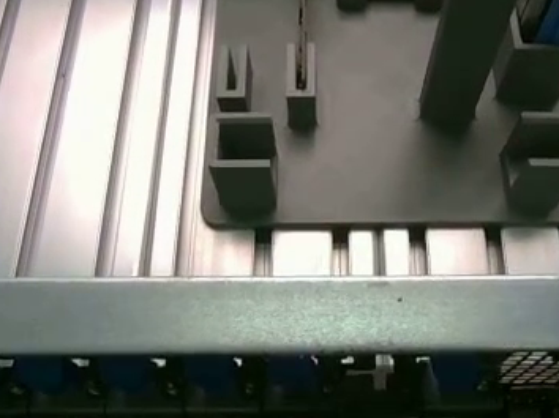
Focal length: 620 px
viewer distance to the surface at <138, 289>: 13 centimetres
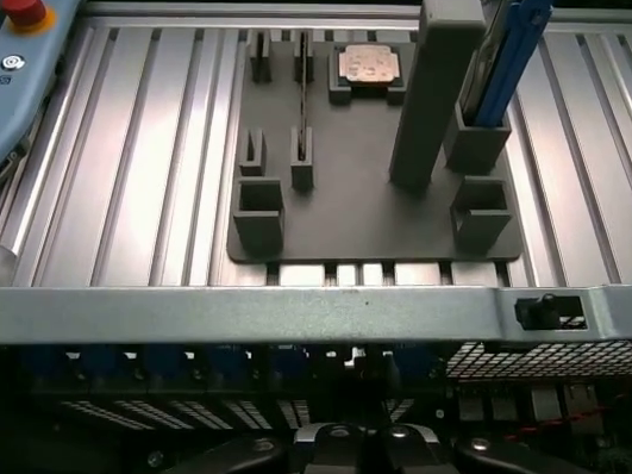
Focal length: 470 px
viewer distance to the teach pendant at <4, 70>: 38 centimetres
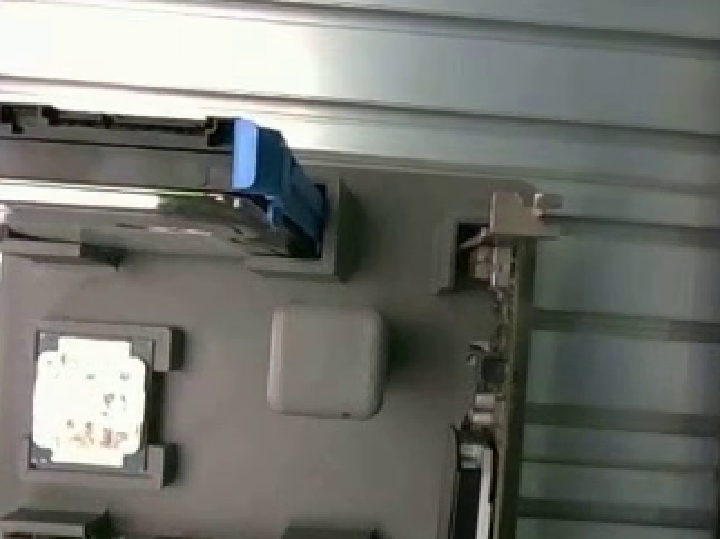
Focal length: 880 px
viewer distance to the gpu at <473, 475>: 28 centimetres
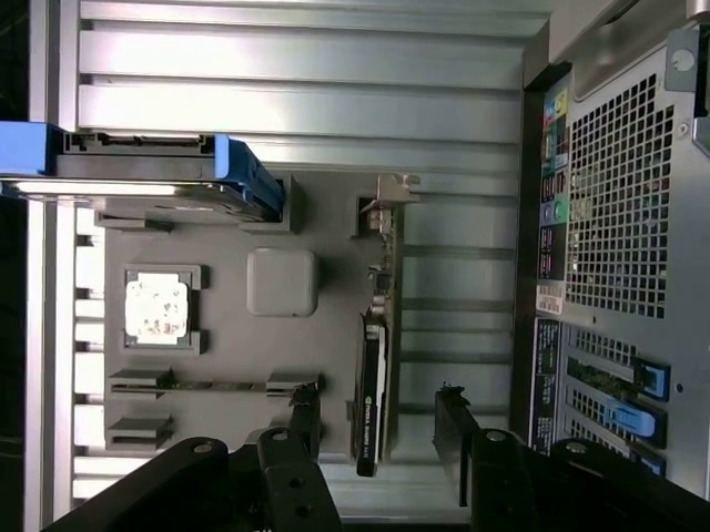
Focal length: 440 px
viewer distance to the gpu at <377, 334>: 25 centimetres
